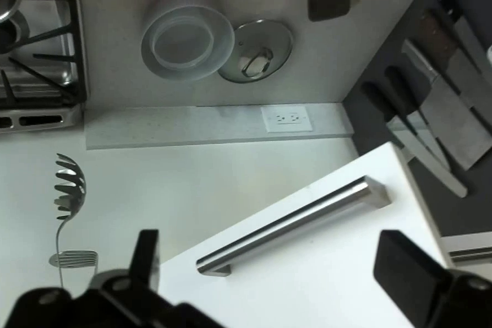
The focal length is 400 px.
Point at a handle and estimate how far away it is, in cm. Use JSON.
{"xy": [365, 190], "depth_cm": 28.2}
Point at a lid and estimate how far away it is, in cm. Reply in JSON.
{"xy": [260, 54], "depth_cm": 86.0}
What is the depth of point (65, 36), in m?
0.725
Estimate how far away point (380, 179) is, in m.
0.303
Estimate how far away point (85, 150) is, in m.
0.925
